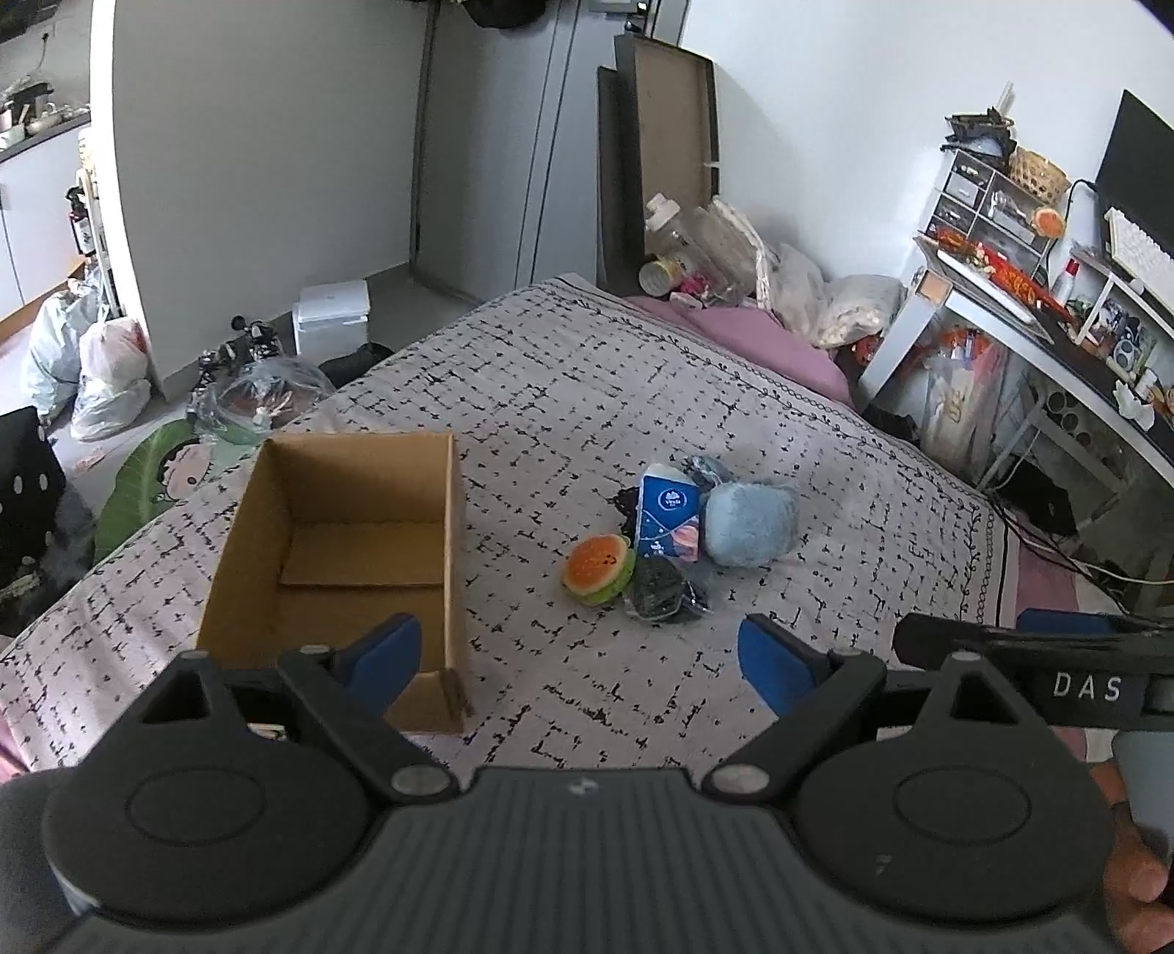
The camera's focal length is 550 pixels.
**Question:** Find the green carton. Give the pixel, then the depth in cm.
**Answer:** no green carton in this image

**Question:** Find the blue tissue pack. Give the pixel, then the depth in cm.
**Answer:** column 666, row 517, 44 cm

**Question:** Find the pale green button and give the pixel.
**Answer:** no pale green button in this image

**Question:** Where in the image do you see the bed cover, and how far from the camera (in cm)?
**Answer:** column 558, row 396, 58 cm

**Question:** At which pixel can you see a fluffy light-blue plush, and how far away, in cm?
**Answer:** column 749, row 525, 41 cm

